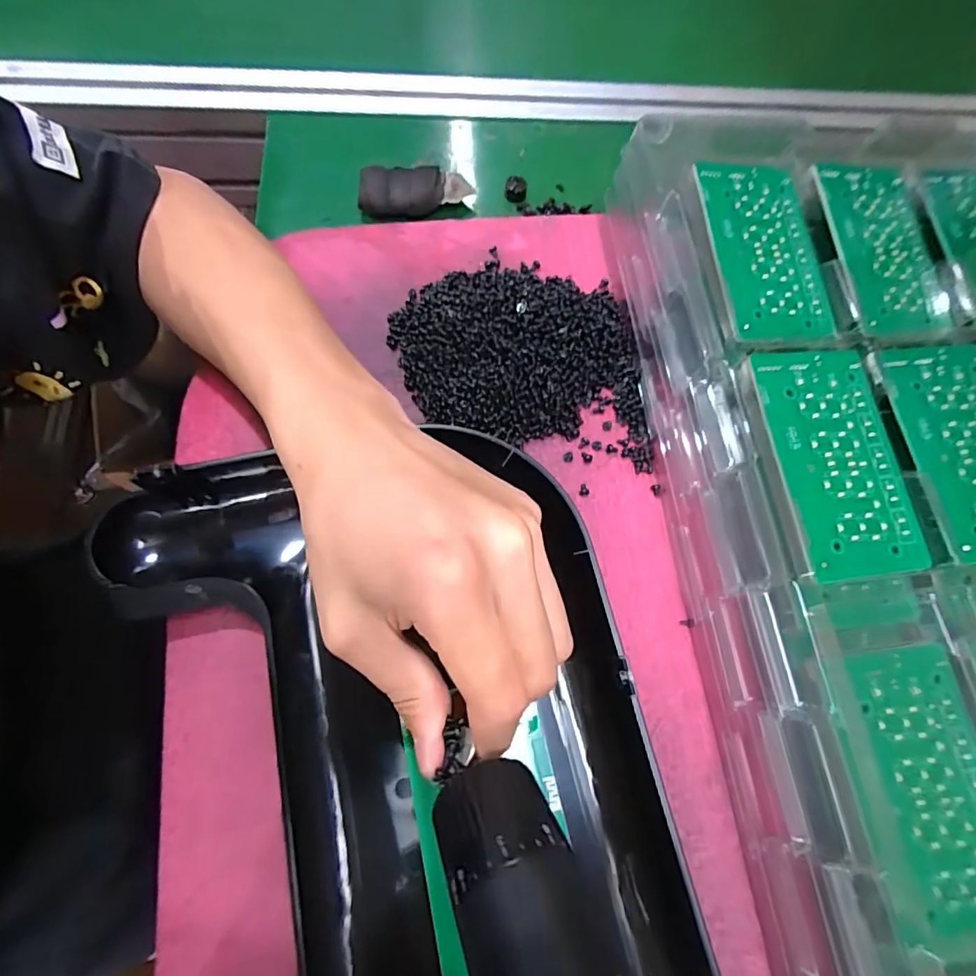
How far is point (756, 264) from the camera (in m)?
0.267
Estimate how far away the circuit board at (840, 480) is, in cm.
23.4
